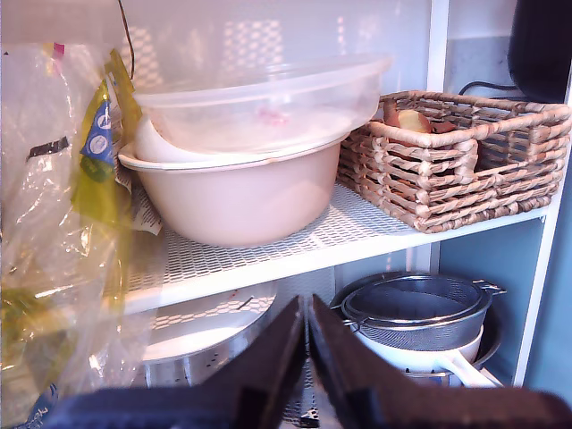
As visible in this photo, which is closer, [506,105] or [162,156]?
[162,156]

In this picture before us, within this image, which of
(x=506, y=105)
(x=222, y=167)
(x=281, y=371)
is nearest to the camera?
(x=281, y=371)

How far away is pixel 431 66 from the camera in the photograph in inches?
25.15

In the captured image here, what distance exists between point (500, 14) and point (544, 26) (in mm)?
66

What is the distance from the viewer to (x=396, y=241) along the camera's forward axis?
43.7cm

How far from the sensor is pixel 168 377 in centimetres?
42.5

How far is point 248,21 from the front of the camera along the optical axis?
0.575 m

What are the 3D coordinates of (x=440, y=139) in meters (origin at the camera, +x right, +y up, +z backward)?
(0.139, 0.080, -0.392)

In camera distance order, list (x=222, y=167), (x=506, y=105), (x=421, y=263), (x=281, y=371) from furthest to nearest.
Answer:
(x=421, y=263), (x=506, y=105), (x=222, y=167), (x=281, y=371)

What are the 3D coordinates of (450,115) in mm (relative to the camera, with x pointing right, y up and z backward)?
(232, 161, -608)

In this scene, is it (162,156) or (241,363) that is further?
(162,156)

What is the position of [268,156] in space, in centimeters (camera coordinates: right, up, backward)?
(-2.4, 5.8, -35.6)

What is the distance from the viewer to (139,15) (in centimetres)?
54.2

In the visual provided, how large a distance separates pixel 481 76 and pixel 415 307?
392mm

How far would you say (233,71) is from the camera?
23.31 inches

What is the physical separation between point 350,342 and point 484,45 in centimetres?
69.1

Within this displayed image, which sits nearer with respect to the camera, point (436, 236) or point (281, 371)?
point (281, 371)

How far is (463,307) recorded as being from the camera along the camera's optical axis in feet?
2.133

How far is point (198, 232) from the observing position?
0.412 metres

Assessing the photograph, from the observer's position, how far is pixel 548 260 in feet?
1.936

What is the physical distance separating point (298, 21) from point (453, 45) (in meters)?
0.248

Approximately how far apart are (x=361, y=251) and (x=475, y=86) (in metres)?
0.417

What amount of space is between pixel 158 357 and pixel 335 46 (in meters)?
0.493
